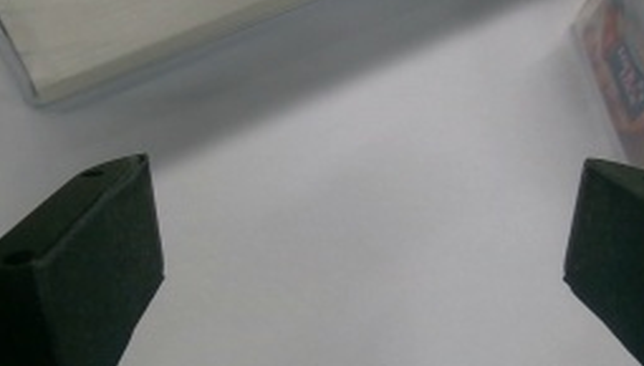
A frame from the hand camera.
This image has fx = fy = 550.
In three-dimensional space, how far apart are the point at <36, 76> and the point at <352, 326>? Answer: Straight-line distance, the point at <36, 76> to the point at <352, 326>: 156 mm.
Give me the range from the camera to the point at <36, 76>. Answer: The scene depth at the point at <36, 76> is 217 mm.
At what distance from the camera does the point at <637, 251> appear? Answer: The point at <637, 251> sits 89 mm from the camera.
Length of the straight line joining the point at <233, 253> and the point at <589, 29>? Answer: Taking depth into account, the point at <233, 253> and the point at <589, 29> are 198 mm apart.
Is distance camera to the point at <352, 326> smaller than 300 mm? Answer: yes
